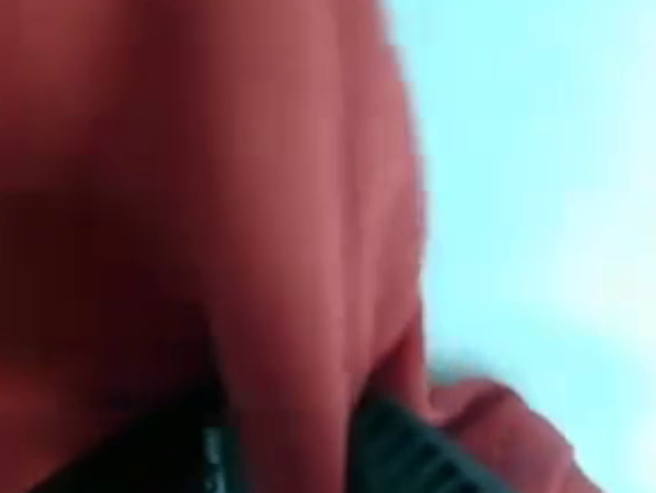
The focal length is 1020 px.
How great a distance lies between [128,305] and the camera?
13.4cm

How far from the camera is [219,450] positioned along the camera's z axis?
0.410ft

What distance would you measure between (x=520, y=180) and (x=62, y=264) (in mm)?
59

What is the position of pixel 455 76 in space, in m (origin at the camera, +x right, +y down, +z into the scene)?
(0.015, -0.020, 0.122)

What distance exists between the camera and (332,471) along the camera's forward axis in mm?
128

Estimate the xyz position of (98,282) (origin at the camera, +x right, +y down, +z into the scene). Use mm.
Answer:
(-30, 5, 133)

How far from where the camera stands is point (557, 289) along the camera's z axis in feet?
0.432

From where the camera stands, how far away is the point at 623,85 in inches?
4.84

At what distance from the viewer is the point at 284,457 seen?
0.130m

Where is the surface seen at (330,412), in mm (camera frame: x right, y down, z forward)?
(0, 21, 127)

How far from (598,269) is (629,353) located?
0.013m

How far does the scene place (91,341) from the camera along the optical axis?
13.7 centimetres

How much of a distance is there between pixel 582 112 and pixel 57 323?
7.2 centimetres

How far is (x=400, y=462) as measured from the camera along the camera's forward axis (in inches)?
4.52

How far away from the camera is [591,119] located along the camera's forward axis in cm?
12.4
